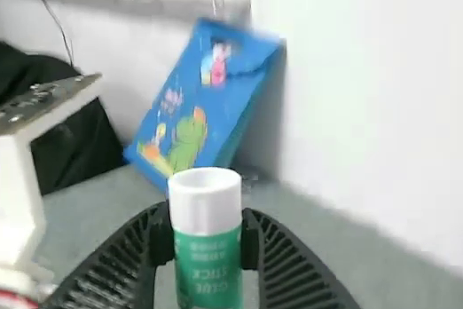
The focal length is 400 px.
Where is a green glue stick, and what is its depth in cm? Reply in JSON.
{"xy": [206, 254], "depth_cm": 11.6}
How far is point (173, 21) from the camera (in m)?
0.799
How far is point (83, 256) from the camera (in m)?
0.493
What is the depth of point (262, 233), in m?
0.117
